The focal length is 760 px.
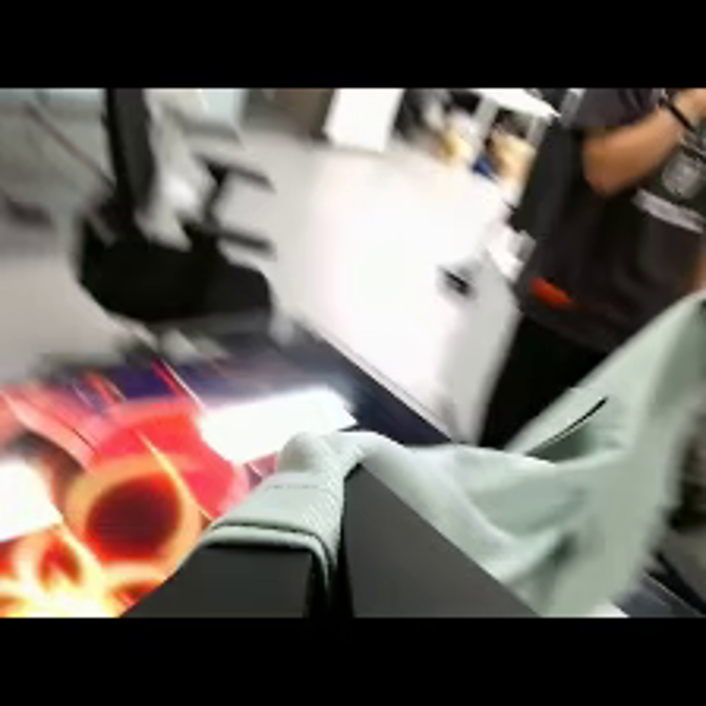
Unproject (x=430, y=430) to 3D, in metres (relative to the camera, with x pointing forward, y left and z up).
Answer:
(1.391, -0.186, -0.120)

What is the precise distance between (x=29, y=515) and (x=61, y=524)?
84.1 cm

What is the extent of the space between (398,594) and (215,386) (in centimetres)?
117.9

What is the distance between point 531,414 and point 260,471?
1.395m

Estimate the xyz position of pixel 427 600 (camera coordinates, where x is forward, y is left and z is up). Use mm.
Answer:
(112, -14, -35)

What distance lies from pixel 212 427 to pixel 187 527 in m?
0.228

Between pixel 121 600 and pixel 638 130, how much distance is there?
5.245ft

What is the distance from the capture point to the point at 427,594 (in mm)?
113

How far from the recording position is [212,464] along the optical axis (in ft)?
3.598

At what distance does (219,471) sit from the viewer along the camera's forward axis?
108.9 cm

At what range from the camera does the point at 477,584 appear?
0.115 m

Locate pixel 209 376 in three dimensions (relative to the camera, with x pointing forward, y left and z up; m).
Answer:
(1.295, 0.204, -0.020)

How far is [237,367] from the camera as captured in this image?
4.445 ft

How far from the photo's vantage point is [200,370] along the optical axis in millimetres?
1304

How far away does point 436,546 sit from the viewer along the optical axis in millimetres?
126

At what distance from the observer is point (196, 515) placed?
3.275 ft

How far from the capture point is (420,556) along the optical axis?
12.4 cm

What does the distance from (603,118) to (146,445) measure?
140.3 centimetres
